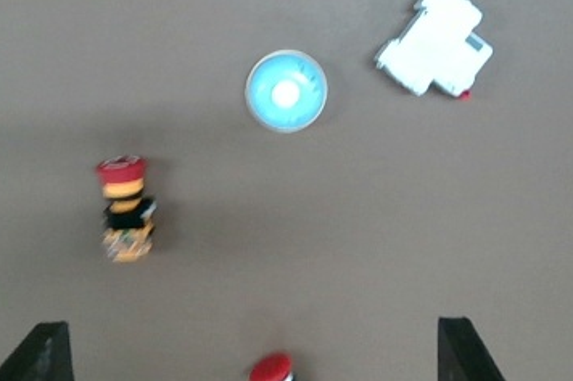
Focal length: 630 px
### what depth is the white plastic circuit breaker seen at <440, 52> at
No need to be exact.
Roughly 47 centimetres from the viewpoint.

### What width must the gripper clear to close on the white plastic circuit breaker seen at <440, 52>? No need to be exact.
I'd put it at 6 centimetres.

